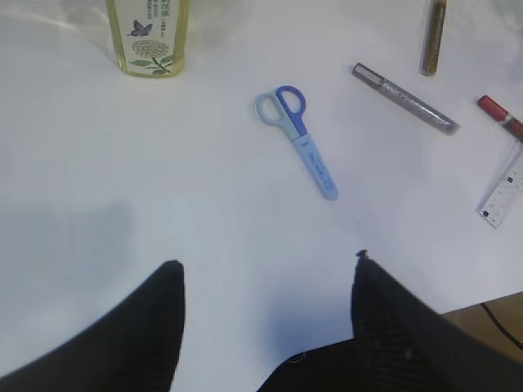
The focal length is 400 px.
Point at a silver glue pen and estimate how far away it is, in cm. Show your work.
Pixel: (382, 85)
Opposite edges: (354, 67), (455, 131)
Size in pixels = sqrt((455 - 354)^2 + (131 - 67)^2) = 120 px
Real size: about 12.9 cm
Distance = focal length * real size / size in pixels = 400 * 12.9 / 120 = 43.0 cm
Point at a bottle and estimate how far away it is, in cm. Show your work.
Pixel: (148, 28)
Opposite edges: (113, 38), (185, 38)
Size in pixels = 185 - 113 = 72 px
Real size: about 5.7 cm
Distance = focal length * real size / size in pixels = 400 * 5.7 / 72 = 31.7 cm
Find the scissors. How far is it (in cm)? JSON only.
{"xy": [289, 122], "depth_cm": 39.0}
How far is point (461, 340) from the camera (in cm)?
7.7
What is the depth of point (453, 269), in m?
0.40
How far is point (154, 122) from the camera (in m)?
0.36
